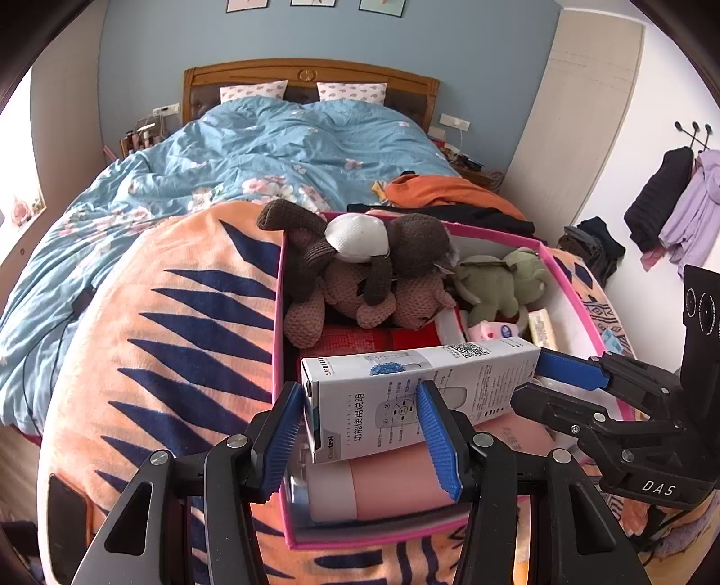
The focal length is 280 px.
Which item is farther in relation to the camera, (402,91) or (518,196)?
(518,196)

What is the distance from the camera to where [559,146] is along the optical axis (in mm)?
1322

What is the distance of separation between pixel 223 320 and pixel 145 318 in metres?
0.105

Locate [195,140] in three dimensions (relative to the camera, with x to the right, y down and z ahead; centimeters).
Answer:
(-79.3, -85.0, 94.3)

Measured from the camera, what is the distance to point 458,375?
13.2cm

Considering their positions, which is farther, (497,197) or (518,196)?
(518,196)

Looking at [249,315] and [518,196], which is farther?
[518,196]

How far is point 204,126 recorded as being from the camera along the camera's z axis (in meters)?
1.000

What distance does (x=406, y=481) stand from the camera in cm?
12.7

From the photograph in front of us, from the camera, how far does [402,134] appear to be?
1185mm

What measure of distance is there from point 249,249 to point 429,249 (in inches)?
10.01

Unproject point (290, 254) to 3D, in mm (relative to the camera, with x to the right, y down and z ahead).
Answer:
(-54, -49, 203)

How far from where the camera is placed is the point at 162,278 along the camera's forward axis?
0.292m

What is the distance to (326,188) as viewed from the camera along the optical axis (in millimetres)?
712

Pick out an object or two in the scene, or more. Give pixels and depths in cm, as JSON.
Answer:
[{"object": "pink storage box", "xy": [581, 312], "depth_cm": 22.9}, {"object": "orange patterned blanket", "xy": [180, 342], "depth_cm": 24.4}, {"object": "brown dog", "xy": [373, 252], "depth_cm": 20.5}]

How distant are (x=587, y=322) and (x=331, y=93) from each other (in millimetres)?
1795

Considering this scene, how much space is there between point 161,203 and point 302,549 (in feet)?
2.944

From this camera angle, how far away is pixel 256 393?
23.0 cm
